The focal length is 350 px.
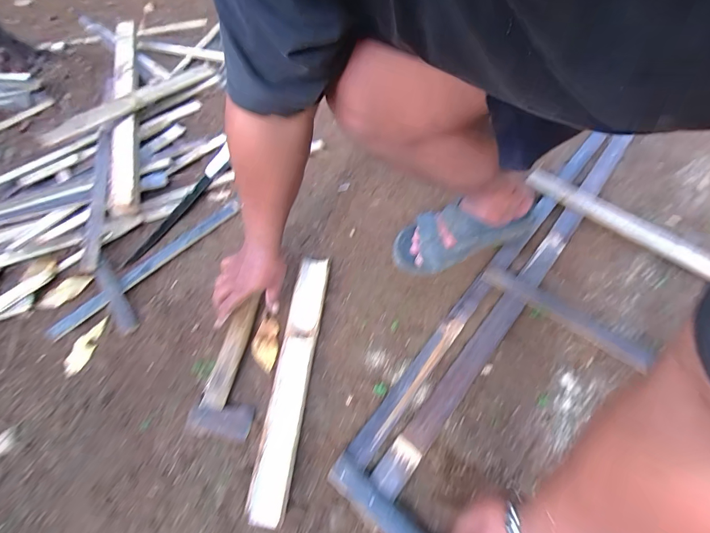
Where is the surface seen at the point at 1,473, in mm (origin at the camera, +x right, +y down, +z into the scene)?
(-518, 304, 520)

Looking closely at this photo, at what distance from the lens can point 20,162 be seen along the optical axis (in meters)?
0.82

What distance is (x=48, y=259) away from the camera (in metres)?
0.72

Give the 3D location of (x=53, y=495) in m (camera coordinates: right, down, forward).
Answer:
(-0.424, 0.321, 0.497)

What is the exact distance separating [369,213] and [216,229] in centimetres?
33.4

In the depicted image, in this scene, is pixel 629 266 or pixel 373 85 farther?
pixel 629 266

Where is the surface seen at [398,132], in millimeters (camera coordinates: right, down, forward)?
(46, -142, 377)

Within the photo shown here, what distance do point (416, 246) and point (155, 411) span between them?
0.52 m

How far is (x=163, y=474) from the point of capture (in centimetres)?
50.6

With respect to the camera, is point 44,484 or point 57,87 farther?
point 57,87

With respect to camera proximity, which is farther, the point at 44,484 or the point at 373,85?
the point at 44,484

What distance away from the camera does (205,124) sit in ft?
3.15

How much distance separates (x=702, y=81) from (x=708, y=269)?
0.66 m

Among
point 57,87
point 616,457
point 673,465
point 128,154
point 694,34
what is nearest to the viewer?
point 694,34

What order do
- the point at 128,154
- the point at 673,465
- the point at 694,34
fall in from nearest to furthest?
the point at 694,34 < the point at 673,465 < the point at 128,154

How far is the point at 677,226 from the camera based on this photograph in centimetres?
70.1

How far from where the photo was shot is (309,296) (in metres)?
0.63

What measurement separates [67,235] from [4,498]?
47.1cm

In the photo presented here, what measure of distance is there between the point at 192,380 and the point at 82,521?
0.701 ft

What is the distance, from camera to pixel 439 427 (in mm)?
508

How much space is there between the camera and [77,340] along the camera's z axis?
62.7 cm

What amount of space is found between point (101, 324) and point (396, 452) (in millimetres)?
563

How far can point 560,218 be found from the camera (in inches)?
28.20
